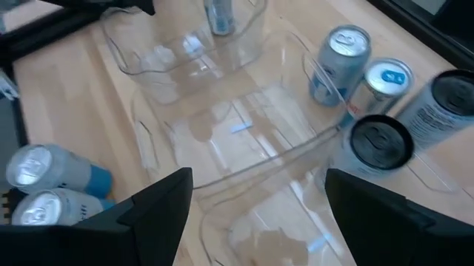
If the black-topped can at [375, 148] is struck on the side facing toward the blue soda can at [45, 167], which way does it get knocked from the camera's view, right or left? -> right
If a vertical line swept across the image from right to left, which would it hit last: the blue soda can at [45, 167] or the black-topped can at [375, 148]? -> the blue soda can
